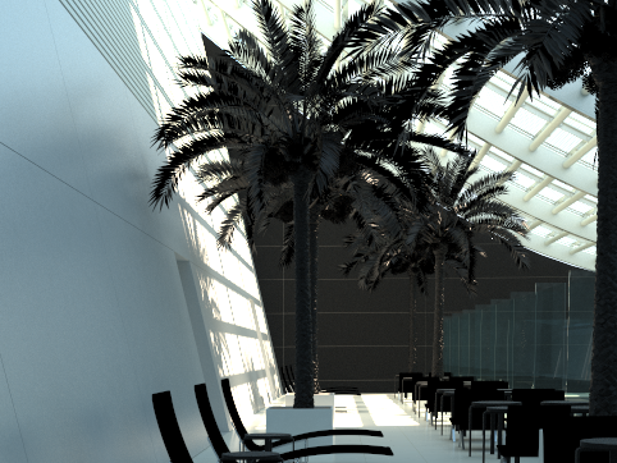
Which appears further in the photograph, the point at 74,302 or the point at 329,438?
the point at 329,438

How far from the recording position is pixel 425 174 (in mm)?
18528

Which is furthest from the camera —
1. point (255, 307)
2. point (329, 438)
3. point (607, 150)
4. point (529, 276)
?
point (529, 276)

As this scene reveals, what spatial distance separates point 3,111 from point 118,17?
10.0 meters

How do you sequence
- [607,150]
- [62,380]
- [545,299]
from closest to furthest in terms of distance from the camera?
[62,380]
[607,150]
[545,299]

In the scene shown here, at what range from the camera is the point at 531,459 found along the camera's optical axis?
1510 cm

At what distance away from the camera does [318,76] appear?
673 inches

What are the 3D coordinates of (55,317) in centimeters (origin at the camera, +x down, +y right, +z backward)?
(74, -221, -982)

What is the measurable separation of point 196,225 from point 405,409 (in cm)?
834

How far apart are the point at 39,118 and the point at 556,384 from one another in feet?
36.4

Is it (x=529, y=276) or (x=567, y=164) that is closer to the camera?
(x=567, y=164)

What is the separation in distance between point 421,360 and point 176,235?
22.9 m

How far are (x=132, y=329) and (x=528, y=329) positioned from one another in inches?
429

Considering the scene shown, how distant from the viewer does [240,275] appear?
110 ft

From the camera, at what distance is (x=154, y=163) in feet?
64.4

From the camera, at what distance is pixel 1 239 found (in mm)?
8812

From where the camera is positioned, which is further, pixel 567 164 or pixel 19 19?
pixel 567 164

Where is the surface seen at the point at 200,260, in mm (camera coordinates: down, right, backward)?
(596, -2210, -23263)

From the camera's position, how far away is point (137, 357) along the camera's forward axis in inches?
523

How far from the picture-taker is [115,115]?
16562 mm

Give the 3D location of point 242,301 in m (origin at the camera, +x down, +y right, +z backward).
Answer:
(1.96, -1.87, -32.10)

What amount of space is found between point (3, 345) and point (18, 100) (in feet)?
10.9

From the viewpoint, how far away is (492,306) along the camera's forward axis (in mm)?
25072
